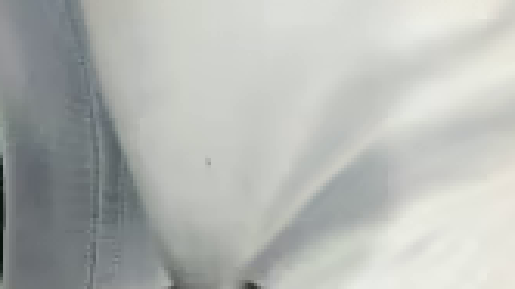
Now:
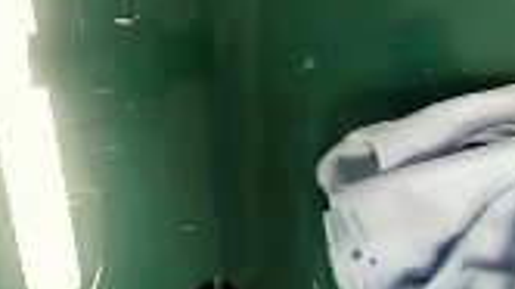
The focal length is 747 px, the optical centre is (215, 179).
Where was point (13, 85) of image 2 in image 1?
out of view
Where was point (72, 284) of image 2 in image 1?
out of view
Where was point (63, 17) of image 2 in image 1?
out of view
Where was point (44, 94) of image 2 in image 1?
out of view
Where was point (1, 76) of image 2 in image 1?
out of view
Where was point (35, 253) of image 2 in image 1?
out of view
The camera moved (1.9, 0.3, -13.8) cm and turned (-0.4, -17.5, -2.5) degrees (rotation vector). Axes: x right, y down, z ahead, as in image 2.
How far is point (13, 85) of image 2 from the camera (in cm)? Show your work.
In image 1: out of view, so can't triangulate
Estimated depth ≈ 31.7 cm
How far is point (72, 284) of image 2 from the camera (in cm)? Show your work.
In image 1: out of view, so can't triangulate
Estimated depth ≈ 34.9 cm
